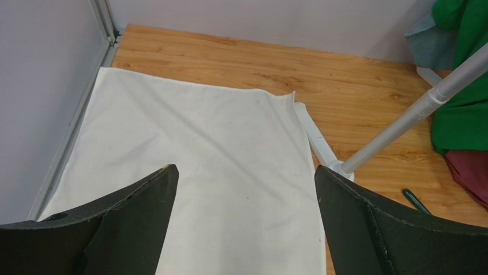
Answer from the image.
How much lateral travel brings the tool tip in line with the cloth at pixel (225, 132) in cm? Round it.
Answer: Left by 5 centimetres.
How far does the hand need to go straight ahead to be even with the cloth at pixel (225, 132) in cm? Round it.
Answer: 27 centimetres.
